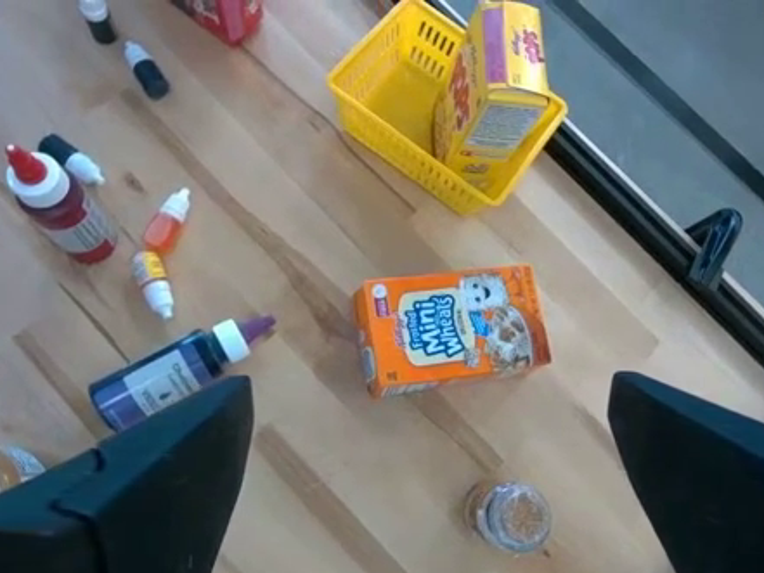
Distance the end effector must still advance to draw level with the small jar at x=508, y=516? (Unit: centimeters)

The small jar at x=508, y=516: 17.3 centimeters.

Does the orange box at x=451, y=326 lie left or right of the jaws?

Easy: right.

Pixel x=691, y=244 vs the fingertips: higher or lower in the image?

Pixel x=691, y=244 is higher in the image.

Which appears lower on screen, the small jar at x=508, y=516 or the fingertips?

In the frame, the small jar at x=508, y=516 appears lower than the fingertips.

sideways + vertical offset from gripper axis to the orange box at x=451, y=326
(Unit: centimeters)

It's 2.8 centimeters to the right and 8.9 centimeters down.

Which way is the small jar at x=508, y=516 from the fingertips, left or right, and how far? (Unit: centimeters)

Estimate: 5.8 centimeters to the right.

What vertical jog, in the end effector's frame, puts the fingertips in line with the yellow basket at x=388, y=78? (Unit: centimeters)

Move 6.8 centimeters up.

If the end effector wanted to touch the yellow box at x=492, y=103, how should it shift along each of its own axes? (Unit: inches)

The TCP reaches the yellow box at x=492, y=103 after a tool-frame translation of 2.0 inches to the right, 2.0 inches up and 10.5 inches forward.

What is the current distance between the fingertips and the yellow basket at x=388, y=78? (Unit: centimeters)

My estimate: 41.3 centimeters.

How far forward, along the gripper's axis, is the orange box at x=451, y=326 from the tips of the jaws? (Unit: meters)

0.252 meters along the approach axis.

